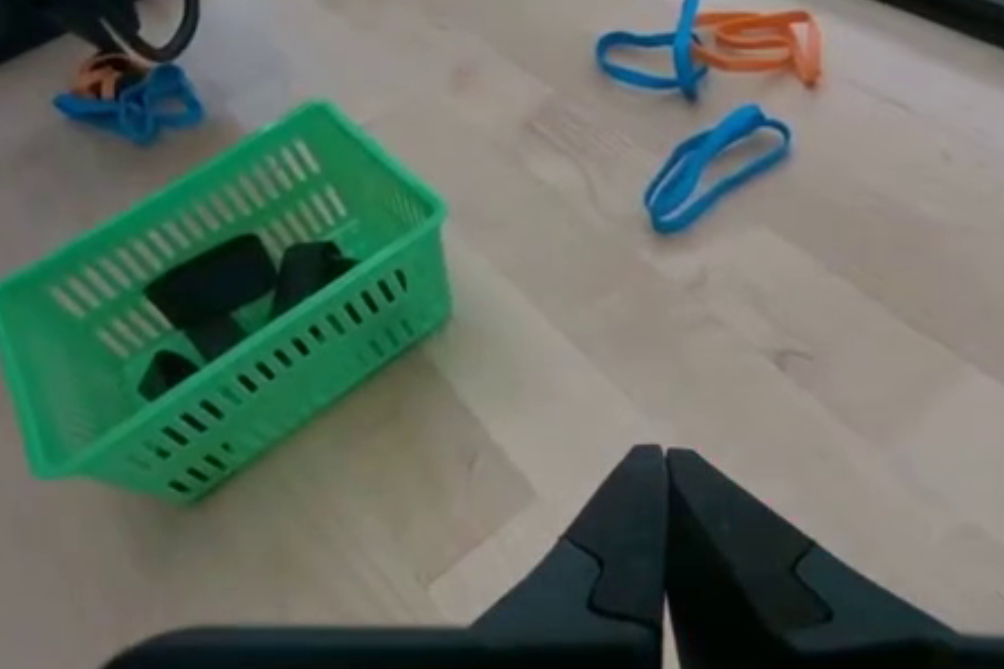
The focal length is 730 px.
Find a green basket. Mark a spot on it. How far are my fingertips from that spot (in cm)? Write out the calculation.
Where the fingertips would meet: pixel (673, 473), depth ≈ 10.9 cm
Green basket: pixel (306, 185), depth ≈ 32.2 cm
Ahead = object depth − fingertip depth = 32.2 − 10.9 = 21.3 cm
Right of the fingertips ≈ -14.2 cm
Down from the fingertips ≈ -9.1 cm
Distance = √(ahead² + right² + down²) = √(21.3² + (-14.2)² + (-9.1)²) = 27.2 cm
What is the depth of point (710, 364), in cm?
26.4
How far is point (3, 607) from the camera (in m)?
0.255
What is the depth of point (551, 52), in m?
0.406
